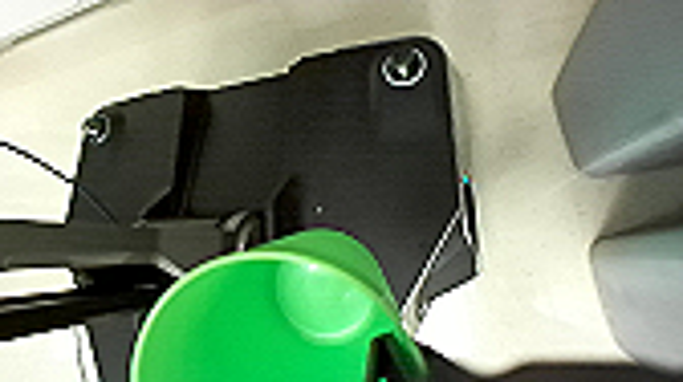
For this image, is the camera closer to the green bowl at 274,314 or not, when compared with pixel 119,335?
Yes
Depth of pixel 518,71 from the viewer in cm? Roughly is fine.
Depth: 68 cm.
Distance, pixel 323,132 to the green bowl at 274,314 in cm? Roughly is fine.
roughly 34 cm
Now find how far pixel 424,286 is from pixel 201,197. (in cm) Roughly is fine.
I get 36 cm.
